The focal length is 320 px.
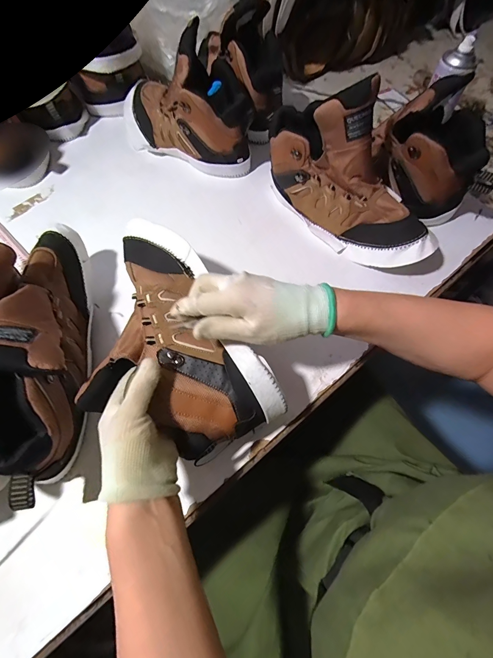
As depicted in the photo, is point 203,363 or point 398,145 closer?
point 203,363

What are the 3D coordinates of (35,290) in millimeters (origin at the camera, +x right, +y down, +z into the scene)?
(-229, -42, 347)

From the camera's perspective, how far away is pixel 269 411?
1.075 ft

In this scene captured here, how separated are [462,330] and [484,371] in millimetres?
59

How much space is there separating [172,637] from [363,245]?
0.479 metres

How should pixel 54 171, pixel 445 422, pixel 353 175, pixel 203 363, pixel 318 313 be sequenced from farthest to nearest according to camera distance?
1. pixel 445 422
2. pixel 54 171
3. pixel 353 175
4. pixel 203 363
5. pixel 318 313

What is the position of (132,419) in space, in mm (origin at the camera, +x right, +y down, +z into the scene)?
(-95, 75, 265)

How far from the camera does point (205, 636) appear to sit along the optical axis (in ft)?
0.782

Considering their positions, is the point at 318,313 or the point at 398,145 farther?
the point at 398,145

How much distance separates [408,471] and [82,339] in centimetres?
50.0

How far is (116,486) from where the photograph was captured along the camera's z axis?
0.805 feet

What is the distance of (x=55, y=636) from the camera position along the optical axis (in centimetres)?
31.1

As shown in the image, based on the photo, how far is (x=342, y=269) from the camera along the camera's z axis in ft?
1.637

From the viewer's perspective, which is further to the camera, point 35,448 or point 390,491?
point 390,491

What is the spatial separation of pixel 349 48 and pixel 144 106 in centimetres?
56.7

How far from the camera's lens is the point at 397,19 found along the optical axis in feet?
2.615

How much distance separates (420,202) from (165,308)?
40.5cm

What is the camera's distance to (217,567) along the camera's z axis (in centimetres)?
48.6

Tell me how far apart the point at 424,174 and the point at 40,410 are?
1.798 feet

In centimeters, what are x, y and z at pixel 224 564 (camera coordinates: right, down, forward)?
(-3.4, 36.2, 49.2)

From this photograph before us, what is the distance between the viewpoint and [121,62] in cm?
59.0

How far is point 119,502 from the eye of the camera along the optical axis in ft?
0.792

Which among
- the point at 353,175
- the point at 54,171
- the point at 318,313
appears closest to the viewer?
the point at 318,313
